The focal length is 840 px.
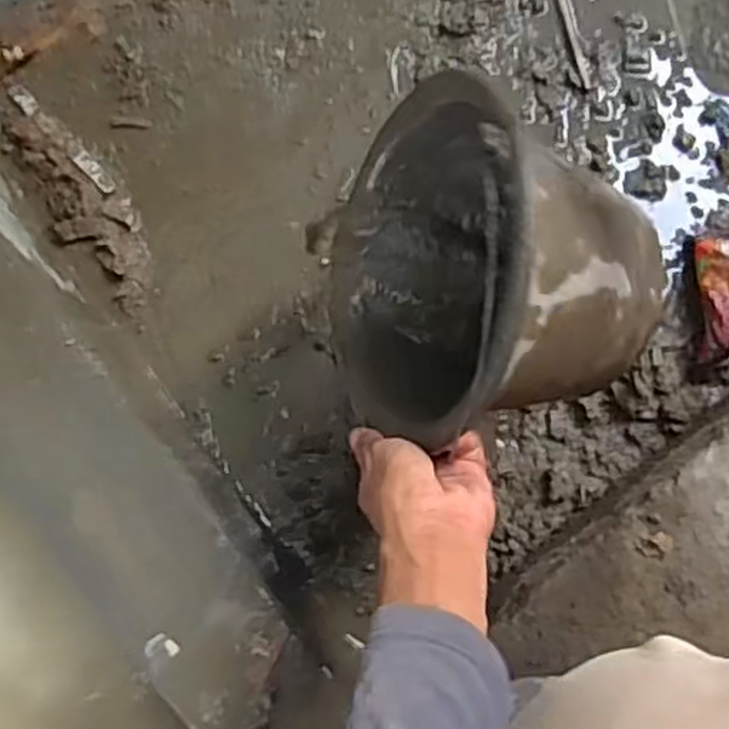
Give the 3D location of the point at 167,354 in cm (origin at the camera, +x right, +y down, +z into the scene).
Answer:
(-19.8, -0.9, 85.1)

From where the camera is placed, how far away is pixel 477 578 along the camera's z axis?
0.474 meters

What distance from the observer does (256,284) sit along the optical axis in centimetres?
85.8

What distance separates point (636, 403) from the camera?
0.825 metres

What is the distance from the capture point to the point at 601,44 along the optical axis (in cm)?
91.7

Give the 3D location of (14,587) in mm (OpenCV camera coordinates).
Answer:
(-282, 181, 683)

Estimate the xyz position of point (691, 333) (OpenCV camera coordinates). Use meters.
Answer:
(0.331, -0.031, 0.853)

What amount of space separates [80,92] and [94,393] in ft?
1.382

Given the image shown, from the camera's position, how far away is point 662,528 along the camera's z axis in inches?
23.81

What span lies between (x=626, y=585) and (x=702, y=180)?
0.492m

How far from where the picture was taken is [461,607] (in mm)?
458

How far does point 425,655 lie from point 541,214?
0.259 metres

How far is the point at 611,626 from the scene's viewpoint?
593 mm

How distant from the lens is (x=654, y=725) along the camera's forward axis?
191 millimetres

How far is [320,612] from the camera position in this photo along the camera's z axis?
31.81 inches
